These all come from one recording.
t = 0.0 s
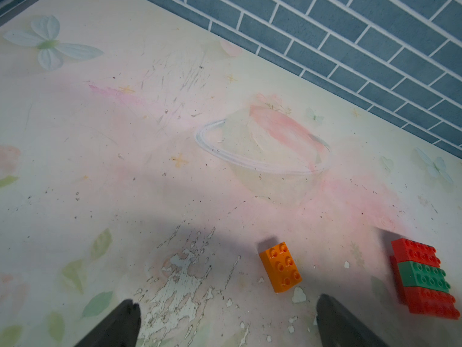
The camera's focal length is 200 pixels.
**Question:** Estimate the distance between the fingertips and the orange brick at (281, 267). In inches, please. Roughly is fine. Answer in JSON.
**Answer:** {"result_in": 7}

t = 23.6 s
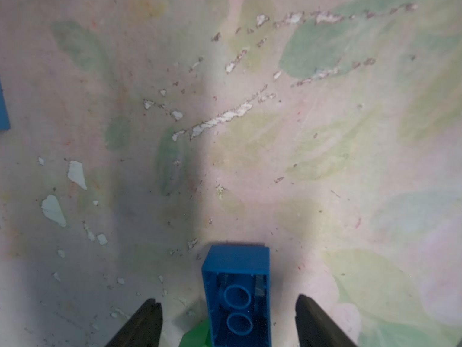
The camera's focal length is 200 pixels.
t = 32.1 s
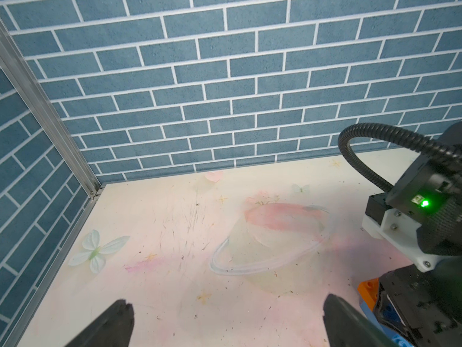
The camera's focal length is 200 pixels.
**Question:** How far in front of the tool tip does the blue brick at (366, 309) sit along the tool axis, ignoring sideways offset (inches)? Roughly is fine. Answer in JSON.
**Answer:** {"result_in": 5}

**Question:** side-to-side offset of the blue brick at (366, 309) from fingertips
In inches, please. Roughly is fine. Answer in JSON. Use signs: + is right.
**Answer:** {"right_in": 8}

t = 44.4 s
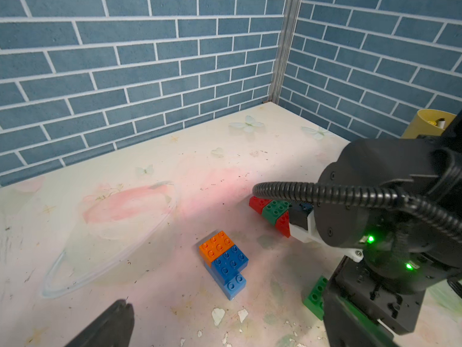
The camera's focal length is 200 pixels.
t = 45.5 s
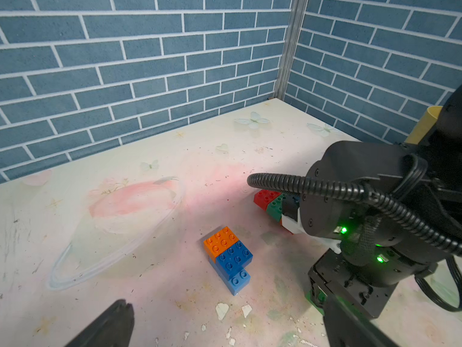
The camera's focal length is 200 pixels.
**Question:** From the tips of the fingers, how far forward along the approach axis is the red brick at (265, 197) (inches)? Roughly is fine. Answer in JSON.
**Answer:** {"result_in": 11}

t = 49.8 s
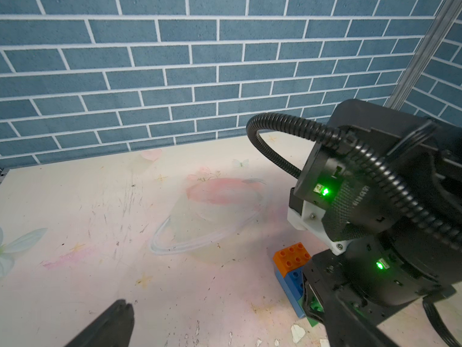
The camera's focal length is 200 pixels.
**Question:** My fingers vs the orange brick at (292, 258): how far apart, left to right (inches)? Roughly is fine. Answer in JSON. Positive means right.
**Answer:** {"right_in": 4}

